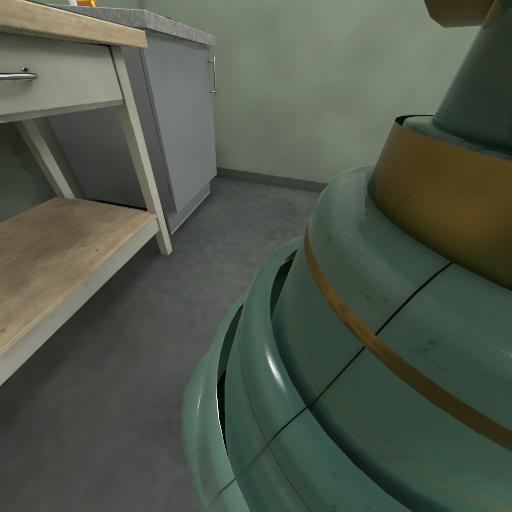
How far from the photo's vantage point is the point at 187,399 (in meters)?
0.42

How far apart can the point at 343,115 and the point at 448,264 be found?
1.76 m

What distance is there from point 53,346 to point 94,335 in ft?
0.39

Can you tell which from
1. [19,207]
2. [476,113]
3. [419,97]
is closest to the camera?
[476,113]

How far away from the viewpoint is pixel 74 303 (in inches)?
25.13

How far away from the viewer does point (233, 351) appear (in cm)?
18.6

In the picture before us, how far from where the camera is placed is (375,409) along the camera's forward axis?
85 mm

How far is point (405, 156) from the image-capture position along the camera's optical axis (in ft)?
0.26

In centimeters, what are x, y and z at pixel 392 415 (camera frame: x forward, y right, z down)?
(8.0, 5.2, 6.0)

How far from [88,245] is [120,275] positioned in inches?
10.24

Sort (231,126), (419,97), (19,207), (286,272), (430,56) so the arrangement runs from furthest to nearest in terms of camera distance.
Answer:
1. (231,126)
2. (419,97)
3. (430,56)
4. (19,207)
5. (286,272)

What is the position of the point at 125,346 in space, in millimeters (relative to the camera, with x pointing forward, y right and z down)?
(738, -457, 317)

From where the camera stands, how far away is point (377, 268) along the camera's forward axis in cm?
7.2

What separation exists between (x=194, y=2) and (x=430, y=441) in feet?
6.60

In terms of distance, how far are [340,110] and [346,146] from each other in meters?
0.24

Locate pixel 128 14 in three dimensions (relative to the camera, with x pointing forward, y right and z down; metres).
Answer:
(0.663, -0.401, -0.760)

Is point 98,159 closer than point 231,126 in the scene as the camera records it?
Yes

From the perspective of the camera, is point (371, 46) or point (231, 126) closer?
point (371, 46)

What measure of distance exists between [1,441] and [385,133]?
2.23 metres

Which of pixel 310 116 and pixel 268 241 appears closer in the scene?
pixel 268 241

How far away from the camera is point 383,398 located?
0.08 meters

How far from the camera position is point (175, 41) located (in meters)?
0.85

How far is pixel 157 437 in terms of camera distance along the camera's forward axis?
56.5cm
